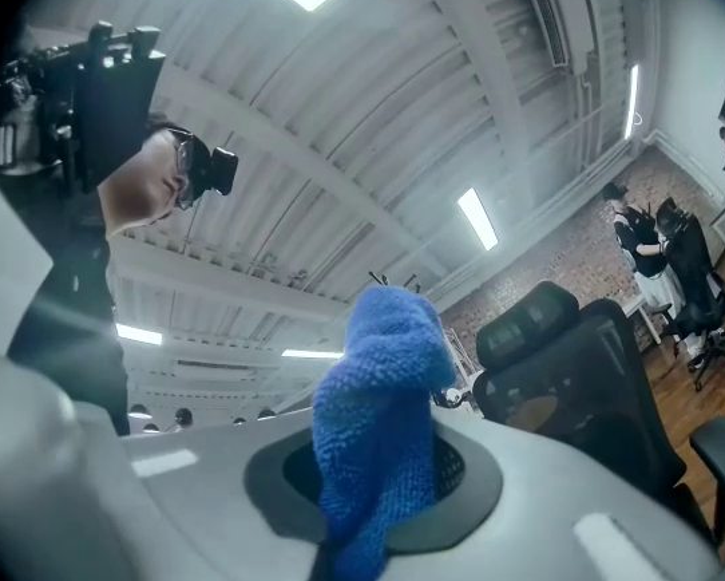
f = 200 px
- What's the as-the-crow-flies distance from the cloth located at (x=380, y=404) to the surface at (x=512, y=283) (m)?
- 3.37 m
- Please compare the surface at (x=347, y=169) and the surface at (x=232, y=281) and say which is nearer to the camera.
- the surface at (x=347, y=169)
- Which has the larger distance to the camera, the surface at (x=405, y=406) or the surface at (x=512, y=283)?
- the surface at (x=512, y=283)
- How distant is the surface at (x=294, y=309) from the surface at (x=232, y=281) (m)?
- 0.82 m
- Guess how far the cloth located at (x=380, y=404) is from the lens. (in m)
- 0.06 m
